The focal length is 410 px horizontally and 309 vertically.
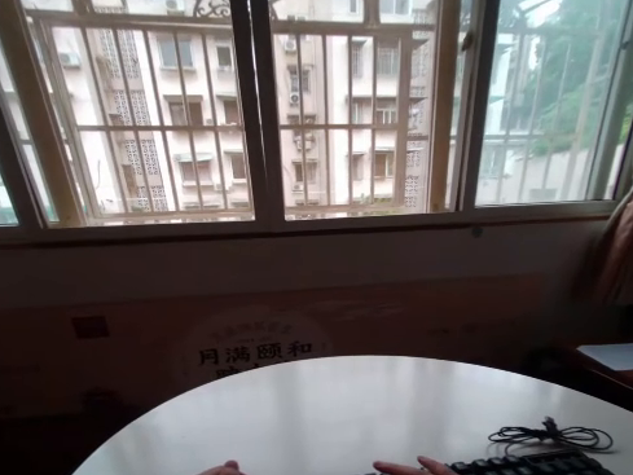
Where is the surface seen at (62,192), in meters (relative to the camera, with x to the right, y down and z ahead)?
(-0.799, -0.180, 1.359)

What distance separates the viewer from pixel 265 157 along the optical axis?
142.0 centimetres

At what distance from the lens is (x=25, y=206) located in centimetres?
129.7

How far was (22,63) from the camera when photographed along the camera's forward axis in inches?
51.51

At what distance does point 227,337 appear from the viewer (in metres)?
1.43

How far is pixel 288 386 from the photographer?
5.988ft

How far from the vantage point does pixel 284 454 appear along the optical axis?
5.300 feet

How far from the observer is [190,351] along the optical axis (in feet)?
4.64

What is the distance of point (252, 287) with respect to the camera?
1449 millimetres

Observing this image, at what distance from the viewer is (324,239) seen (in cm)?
152.2

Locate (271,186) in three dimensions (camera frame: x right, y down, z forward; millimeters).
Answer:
(-150, -209, 1441)
